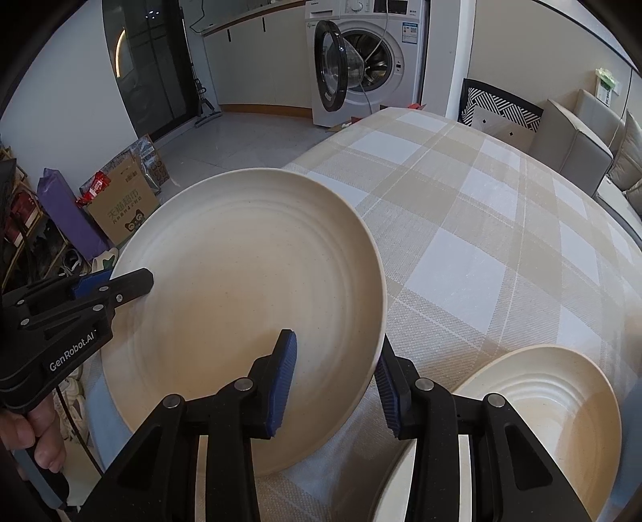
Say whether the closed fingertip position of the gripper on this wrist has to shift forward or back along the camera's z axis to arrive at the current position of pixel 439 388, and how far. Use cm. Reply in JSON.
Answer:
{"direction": "back", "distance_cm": 5.6}

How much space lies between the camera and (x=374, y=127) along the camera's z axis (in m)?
0.328

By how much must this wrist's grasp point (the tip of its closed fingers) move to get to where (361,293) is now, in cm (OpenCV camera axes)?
(1.4, -2.8, 0.1)

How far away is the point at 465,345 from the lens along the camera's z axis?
14.6 cm

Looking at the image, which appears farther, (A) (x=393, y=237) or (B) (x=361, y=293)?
(A) (x=393, y=237)

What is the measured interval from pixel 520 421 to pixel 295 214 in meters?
0.164

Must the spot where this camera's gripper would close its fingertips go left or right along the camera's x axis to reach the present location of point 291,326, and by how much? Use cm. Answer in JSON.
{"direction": "left", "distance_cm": 2.4}

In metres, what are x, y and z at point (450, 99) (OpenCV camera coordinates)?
(0.546, -0.823, 0.818)

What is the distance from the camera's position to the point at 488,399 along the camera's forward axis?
0.063 metres

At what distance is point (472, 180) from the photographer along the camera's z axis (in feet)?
0.818

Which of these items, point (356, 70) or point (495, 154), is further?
point (356, 70)

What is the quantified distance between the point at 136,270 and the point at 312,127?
147.6 centimetres

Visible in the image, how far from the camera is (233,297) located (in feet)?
0.473

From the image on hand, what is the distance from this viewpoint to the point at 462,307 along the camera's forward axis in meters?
0.161

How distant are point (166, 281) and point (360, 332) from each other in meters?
0.140

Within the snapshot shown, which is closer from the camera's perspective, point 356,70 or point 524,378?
point 524,378

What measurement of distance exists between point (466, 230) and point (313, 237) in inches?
5.76

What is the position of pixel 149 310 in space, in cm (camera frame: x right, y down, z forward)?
(-13.0, 2.3, 13.8)

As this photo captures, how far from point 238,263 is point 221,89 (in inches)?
90.66

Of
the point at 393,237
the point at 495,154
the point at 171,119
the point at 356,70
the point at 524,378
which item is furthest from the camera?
the point at 171,119

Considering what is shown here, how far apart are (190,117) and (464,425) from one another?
2.444 m

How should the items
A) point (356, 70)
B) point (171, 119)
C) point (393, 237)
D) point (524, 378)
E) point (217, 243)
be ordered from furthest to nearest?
1. point (171, 119)
2. point (356, 70)
3. point (393, 237)
4. point (217, 243)
5. point (524, 378)

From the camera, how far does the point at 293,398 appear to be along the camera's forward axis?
0.112 metres

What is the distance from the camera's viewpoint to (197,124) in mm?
1558

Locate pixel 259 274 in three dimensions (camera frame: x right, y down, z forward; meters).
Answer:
(-0.046, -0.002, 0.150)

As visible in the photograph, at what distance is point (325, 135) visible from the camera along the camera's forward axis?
4.009 ft

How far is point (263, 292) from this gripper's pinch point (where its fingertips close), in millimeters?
53
